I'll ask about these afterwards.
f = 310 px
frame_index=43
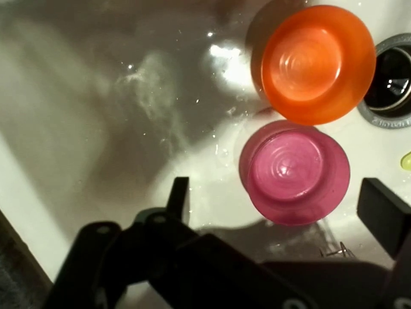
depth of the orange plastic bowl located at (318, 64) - 33.3 centimeters
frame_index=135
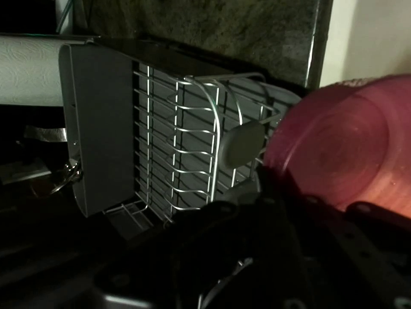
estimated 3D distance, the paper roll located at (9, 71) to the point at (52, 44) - 10.0 centimeters
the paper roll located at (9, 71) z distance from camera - 60.9 centimeters
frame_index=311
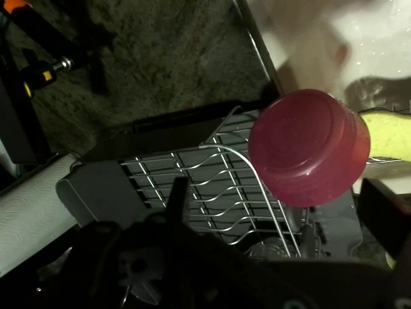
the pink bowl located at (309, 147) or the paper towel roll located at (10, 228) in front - The pink bowl
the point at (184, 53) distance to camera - 44.6 centimeters
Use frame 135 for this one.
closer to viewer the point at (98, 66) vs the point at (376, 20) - The point at (376, 20)
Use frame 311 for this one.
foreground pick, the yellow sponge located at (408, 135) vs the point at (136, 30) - The yellow sponge located at (408, 135)
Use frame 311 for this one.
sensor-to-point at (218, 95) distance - 45.9 centimeters
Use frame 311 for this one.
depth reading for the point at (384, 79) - 52.3 centimeters
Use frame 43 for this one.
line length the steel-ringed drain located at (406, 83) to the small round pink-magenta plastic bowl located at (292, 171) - 17.1 centimeters
